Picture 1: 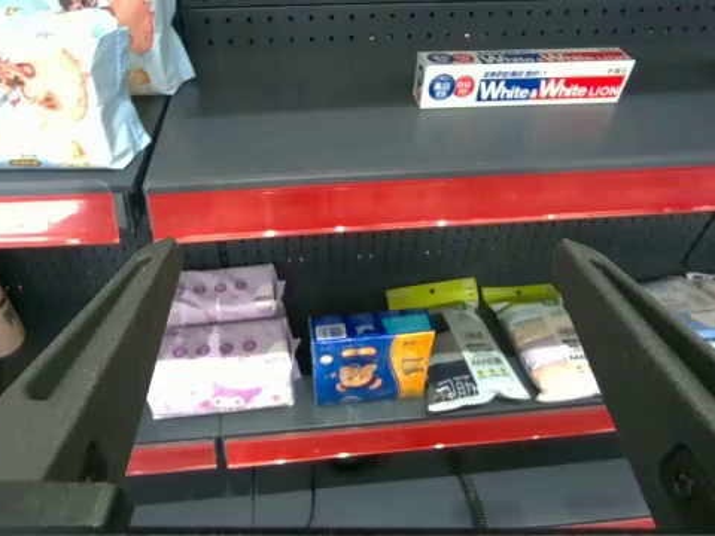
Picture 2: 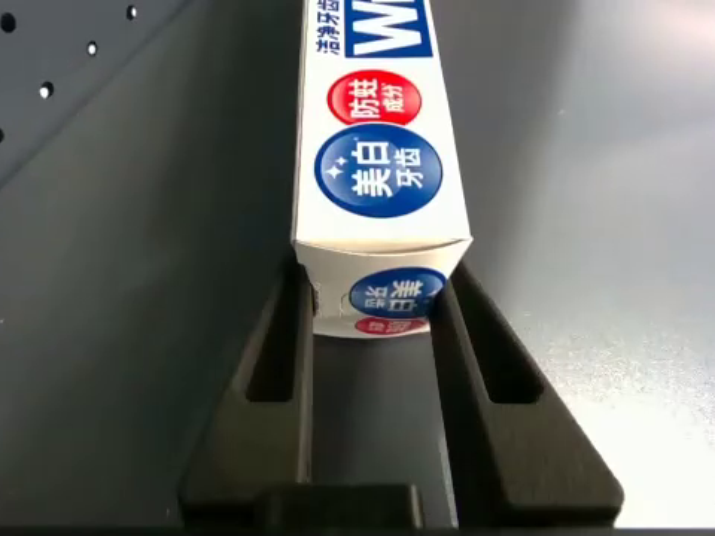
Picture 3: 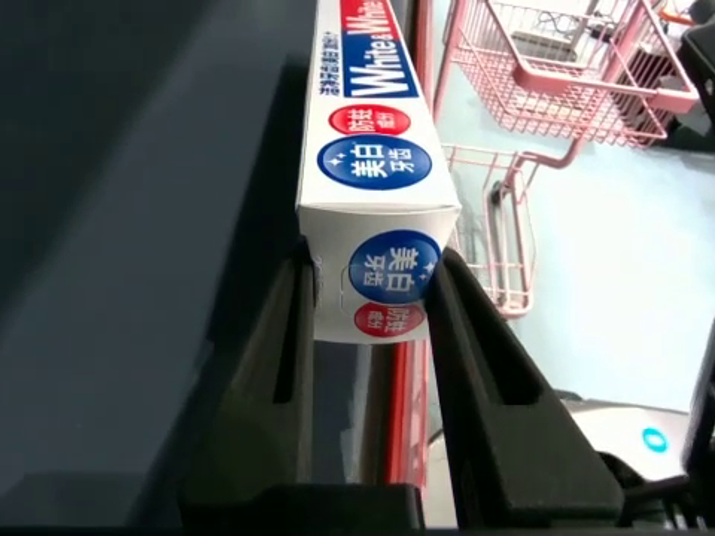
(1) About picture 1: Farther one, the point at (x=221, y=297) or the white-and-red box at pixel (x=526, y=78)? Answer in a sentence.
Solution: The point at (x=221, y=297) is the farther one.
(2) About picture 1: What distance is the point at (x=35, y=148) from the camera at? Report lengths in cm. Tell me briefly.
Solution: Close to 39.2 cm.
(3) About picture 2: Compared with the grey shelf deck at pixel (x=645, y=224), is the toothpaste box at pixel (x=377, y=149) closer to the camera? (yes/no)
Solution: yes
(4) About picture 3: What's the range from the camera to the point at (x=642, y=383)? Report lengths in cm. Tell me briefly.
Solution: 129.0 cm from the camera.
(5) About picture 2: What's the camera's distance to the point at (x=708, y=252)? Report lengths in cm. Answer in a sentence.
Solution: The depth is 14.8 cm.
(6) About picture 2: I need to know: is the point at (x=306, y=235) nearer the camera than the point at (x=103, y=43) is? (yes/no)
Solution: yes
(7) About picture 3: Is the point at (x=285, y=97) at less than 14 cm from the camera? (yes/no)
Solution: no
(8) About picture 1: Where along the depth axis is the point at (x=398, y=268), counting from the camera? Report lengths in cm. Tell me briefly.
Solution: Approximately 88.0 cm.
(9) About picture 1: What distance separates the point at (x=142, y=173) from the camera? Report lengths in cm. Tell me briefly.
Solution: Close to 42.7 cm.
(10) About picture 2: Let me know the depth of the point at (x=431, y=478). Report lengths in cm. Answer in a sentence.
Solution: Its depth is about 11.7 cm.
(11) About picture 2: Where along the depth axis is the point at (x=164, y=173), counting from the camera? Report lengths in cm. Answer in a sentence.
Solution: That's 17.1 cm.
